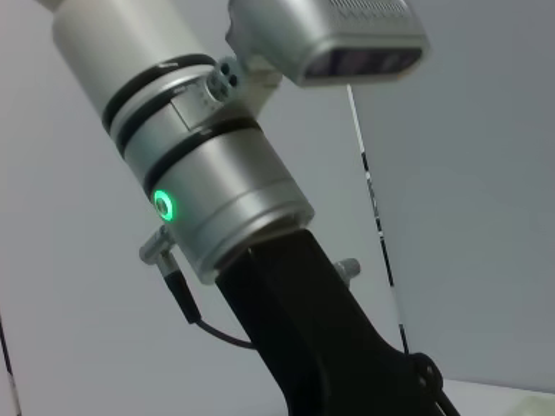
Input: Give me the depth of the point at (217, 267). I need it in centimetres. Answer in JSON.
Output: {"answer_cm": 36.7}
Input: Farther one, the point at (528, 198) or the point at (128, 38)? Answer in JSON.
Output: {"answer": "point at (528, 198)"}
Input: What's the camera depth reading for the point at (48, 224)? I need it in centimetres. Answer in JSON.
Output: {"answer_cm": 85.8}
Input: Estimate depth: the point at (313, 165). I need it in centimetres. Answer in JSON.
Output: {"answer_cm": 96.4}
